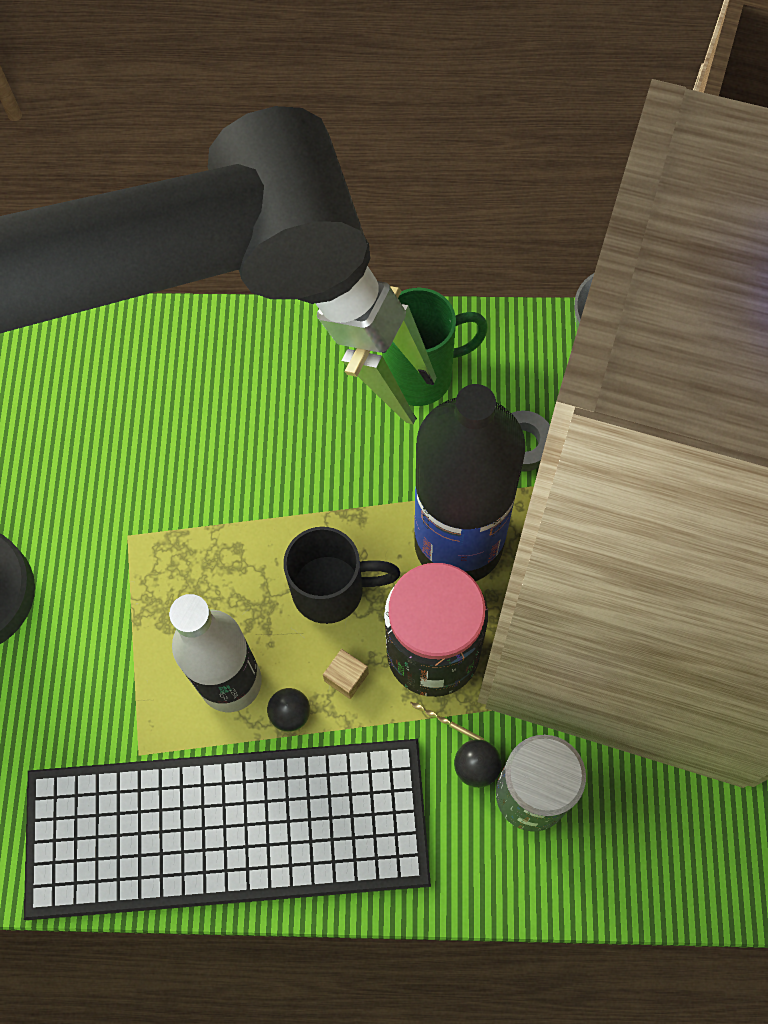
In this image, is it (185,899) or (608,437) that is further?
(185,899)

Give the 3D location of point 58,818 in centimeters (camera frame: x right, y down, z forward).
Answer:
(-29.3, 27.6, 108.7)

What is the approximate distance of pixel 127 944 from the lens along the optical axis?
6.160 ft

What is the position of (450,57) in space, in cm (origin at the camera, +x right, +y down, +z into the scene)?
(13.6, -93.2, 248.0)

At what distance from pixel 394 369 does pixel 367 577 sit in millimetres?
207

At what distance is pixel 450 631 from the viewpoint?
1004mm

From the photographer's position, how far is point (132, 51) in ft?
8.200

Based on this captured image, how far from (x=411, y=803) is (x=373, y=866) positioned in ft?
0.210

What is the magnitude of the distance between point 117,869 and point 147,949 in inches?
35.09

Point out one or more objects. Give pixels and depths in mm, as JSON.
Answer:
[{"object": "mug", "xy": [432, 332], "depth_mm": 1230}, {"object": "block", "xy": [345, 673], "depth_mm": 1114}]

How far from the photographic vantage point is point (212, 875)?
106.5 centimetres

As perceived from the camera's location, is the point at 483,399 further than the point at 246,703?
No

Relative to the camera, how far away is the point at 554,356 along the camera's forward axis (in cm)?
126.1

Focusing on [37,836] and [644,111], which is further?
[37,836]

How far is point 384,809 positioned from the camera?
108.2cm

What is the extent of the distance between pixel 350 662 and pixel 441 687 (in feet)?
0.290

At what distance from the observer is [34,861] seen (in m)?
1.071

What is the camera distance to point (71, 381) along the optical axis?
1.260 metres
